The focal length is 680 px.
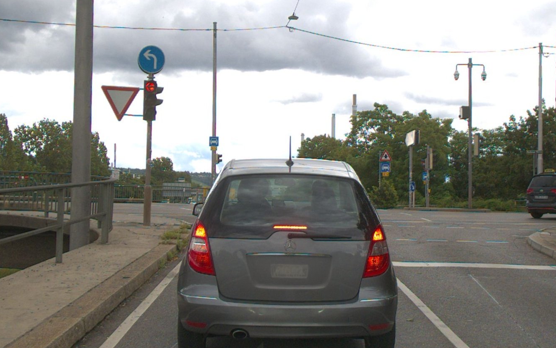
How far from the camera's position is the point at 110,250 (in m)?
10.8

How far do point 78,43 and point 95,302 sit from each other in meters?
6.19

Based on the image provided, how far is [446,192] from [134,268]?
43407 mm

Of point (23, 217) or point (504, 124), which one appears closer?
point (23, 217)

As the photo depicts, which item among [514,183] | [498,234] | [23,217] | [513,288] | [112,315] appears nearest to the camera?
[112,315]

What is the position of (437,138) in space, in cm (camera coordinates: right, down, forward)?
(1266, -269, 5355)

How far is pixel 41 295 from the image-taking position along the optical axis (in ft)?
23.0

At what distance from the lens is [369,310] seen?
5053 millimetres

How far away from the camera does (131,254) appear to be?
404 inches

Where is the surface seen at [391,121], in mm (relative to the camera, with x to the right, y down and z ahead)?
(12106, -5336, 71905)

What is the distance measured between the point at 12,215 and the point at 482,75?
2060 cm

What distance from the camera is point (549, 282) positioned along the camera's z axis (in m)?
9.41

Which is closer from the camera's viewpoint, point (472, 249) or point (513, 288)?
point (513, 288)

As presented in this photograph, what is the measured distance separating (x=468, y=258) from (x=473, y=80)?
1884 centimetres

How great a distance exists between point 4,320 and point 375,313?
3163 millimetres

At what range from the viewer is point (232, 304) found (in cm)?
500

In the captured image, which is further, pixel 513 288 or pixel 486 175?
pixel 486 175

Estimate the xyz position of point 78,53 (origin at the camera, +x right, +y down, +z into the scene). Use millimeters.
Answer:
(-3386, -1952, 11594)

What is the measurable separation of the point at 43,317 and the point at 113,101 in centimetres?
966

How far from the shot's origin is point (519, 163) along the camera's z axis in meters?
48.4

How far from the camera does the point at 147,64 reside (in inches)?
601

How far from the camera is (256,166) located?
5.30m

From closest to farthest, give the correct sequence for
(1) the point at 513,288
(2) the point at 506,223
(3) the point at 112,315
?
(3) the point at 112,315 < (1) the point at 513,288 < (2) the point at 506,223
